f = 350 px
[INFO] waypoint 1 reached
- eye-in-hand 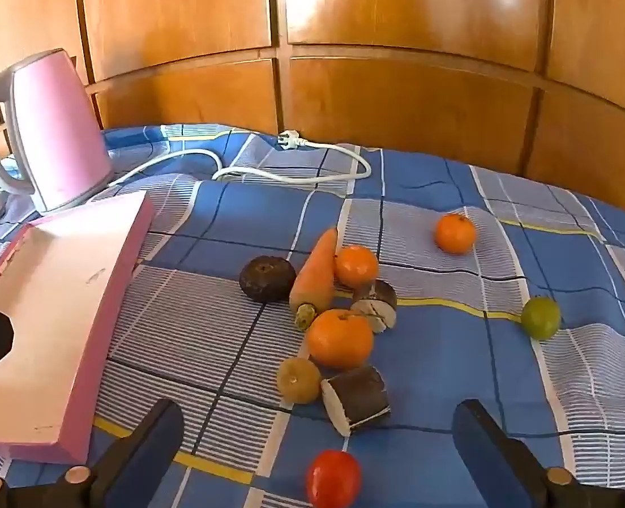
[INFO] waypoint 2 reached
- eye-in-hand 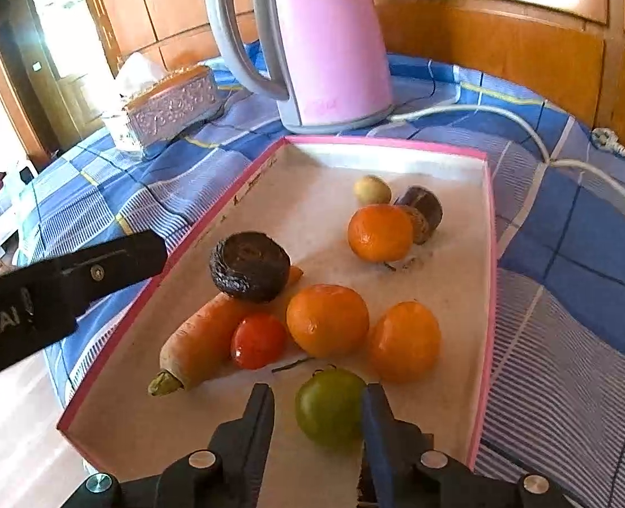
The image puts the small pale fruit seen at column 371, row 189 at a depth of 248 millimetres.
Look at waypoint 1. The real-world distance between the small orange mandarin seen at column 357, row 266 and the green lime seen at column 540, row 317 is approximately 146 millimetres.
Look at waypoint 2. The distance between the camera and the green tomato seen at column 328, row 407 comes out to 130 millimetres.
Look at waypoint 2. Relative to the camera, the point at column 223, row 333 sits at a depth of 171 millimetres.
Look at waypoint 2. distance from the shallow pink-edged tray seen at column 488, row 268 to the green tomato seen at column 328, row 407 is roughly 112 millimetres
